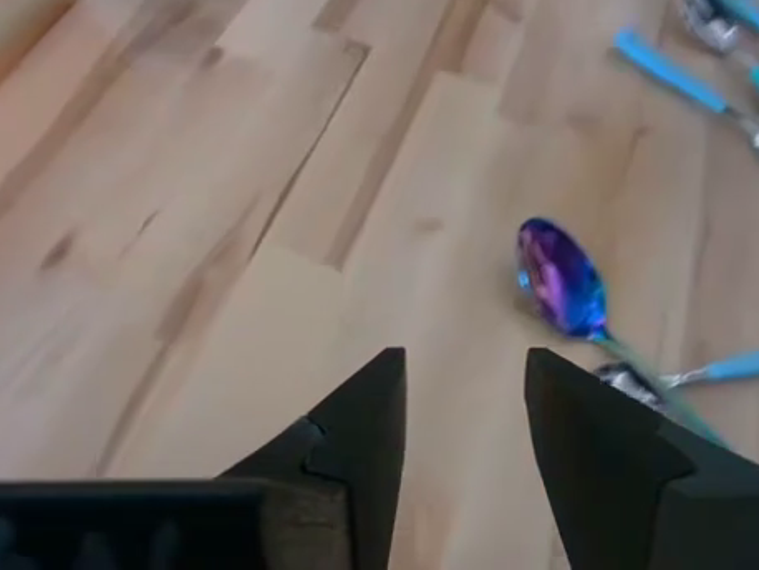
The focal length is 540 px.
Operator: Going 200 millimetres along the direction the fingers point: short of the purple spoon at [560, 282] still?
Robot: No
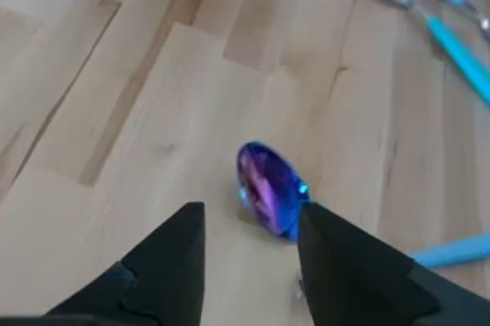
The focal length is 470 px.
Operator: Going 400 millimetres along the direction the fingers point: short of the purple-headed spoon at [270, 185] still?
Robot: No
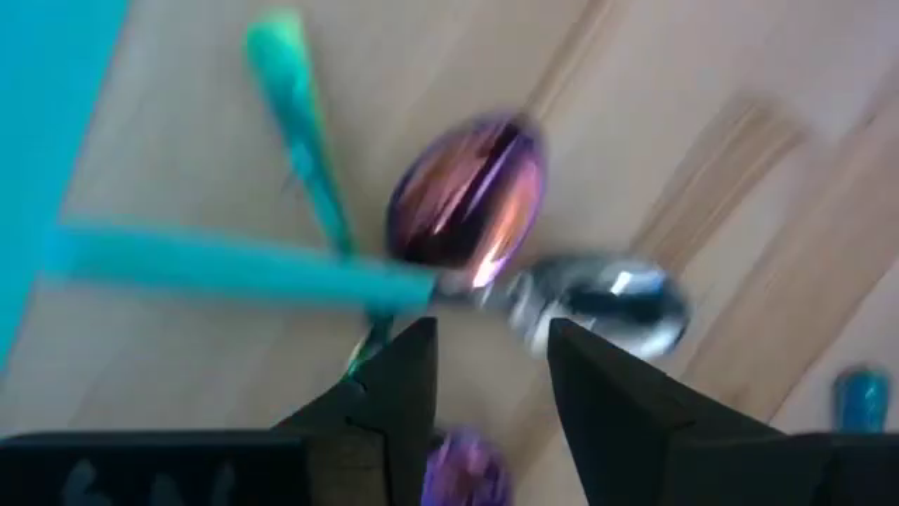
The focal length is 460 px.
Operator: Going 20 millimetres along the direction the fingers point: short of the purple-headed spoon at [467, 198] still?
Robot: Yes
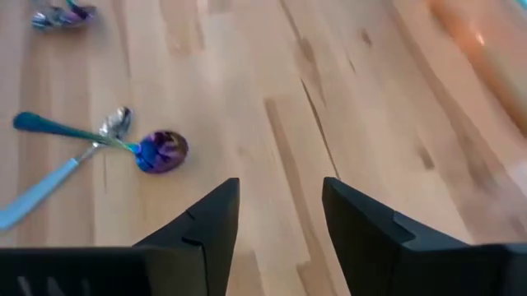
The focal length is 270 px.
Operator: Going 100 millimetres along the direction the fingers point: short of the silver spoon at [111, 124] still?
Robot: Yes
